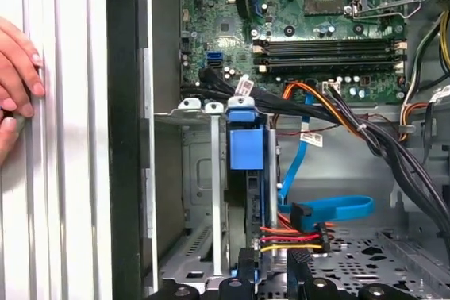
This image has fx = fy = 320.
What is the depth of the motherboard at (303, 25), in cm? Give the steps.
Physical size ≈ 24.6 cm
Opposite edges: (182, 25), (405, 25)
Size in the image = 405 − 182 = 223 px
Depth = focal length × physical size ÷ size in the image = 320 × 24.6 ÷ 223 = 35.3 cm
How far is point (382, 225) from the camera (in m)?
0.361
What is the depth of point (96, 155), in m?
0.377
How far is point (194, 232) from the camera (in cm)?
32.7
